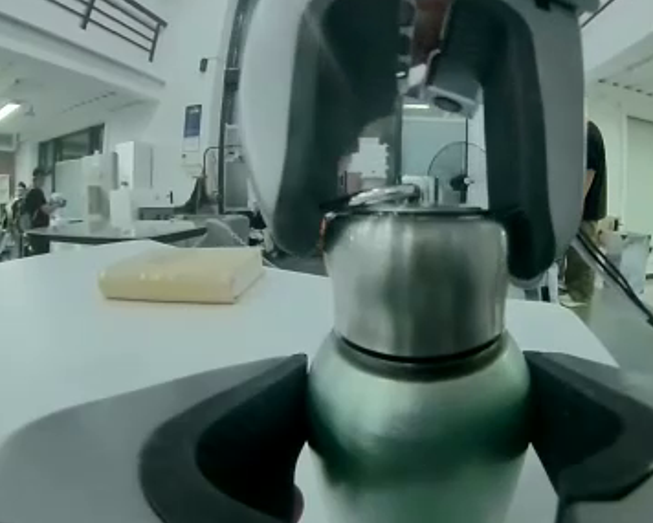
Operator: How far away does the silver lid at pixel (417, 283) sit from the point where this was shot?
A) 2.9 cm
B) 6.1 cm
C) 1.3 cm
Robot: B) 6.1 cm
Operator: How far away does the travel cup at pixel (417, 445) sit from the point where this was shot?
A) 6.5 cm
B) 10.3 cm
Robot: A) 6.5 cm
Operator: How far away does the pale yellow block at pixel (182, 279) sit from the point where this was shot?
A) 13.0 cm
B) 18.8 cm
C) 27.1 cm
D) 39.3 cm
Robot: D) 39.3 cm
Operator: How far away does the spot at pixel (206, 100) sit from the point where this was shot?
A) 774.1 cm
B) 1649.7 cm
C) 170.4 cm
D) 363.2 cm
Robot: D) 363.2 cm
